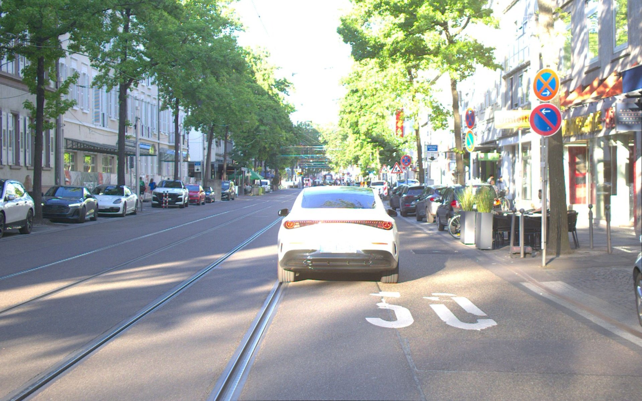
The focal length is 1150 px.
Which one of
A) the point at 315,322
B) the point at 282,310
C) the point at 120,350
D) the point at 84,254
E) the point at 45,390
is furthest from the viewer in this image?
the point at 84,254

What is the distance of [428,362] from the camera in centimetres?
967

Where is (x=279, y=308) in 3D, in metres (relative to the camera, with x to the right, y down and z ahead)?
(-0.48, 1.35, 13.84)

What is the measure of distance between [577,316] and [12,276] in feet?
32.4

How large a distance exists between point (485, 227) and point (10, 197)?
13.9 meters

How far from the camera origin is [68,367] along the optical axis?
960 cm

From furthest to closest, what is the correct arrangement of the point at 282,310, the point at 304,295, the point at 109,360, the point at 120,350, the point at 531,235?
the point at 531,235
the point at 304,295
the point at 282,310
the point at 120,350
the point at 109,360

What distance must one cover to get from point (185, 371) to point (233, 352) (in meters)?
0.97

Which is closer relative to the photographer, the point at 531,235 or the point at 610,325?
the point at 610,325

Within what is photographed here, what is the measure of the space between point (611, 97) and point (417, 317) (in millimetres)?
24449

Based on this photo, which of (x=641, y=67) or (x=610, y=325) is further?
(x=641, y=67)

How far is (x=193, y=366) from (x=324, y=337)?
6.92ft

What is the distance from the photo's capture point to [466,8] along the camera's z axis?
39.2m

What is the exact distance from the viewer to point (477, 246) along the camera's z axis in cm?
2606

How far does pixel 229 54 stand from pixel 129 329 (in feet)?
148

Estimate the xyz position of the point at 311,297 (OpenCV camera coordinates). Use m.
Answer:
(-0.09, 1.32, 15.13)

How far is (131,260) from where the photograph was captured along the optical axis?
2223cm

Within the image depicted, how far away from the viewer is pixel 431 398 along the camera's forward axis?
8.12m

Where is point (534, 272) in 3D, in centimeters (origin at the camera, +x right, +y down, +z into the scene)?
(356, 125, 1892)

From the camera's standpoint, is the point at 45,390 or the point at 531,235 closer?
the point at 45,390

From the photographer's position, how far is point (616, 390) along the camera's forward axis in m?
8.54

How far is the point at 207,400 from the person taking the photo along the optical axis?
26.5 feet

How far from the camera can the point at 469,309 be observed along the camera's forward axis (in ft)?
45.0
